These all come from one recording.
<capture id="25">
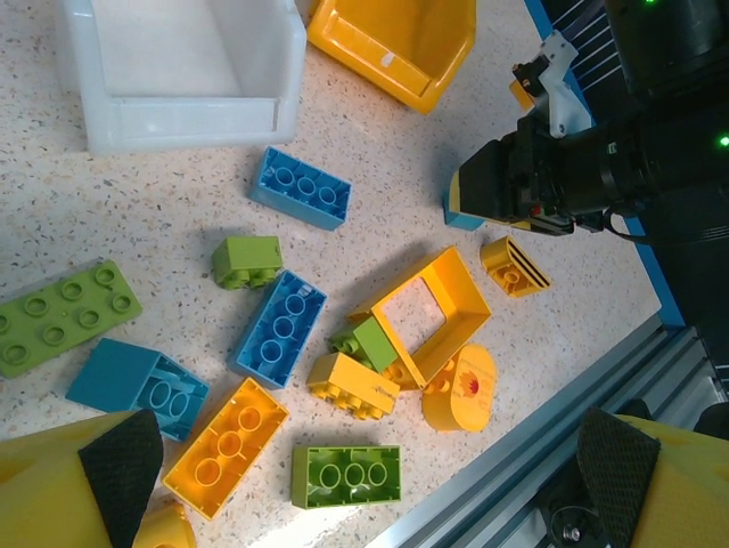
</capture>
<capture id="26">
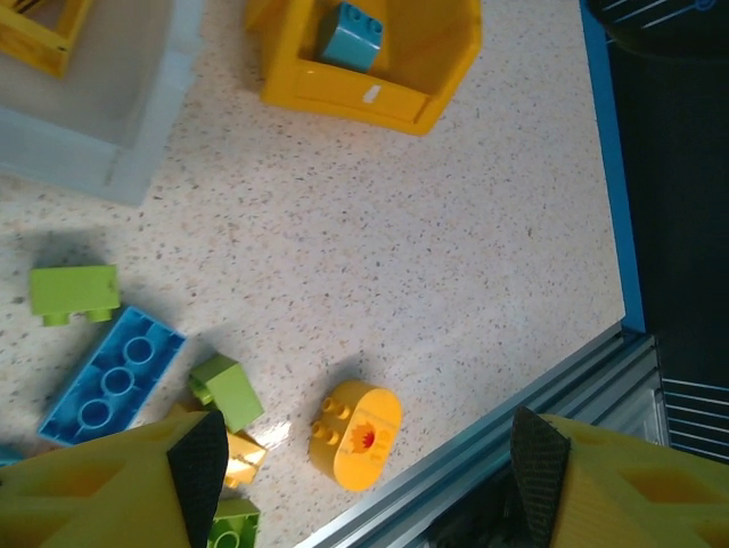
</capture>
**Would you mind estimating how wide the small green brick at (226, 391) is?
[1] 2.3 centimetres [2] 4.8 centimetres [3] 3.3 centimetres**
1

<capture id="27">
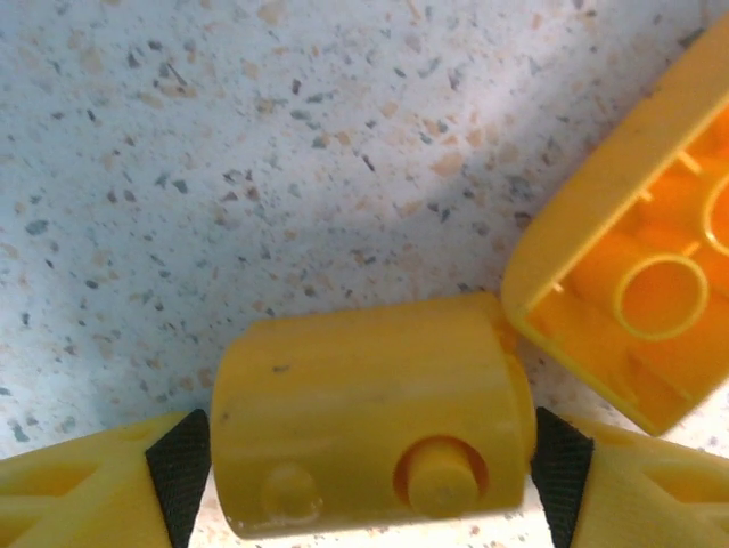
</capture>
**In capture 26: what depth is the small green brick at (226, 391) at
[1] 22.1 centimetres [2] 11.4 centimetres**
1

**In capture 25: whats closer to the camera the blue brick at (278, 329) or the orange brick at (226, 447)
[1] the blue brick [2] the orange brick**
2

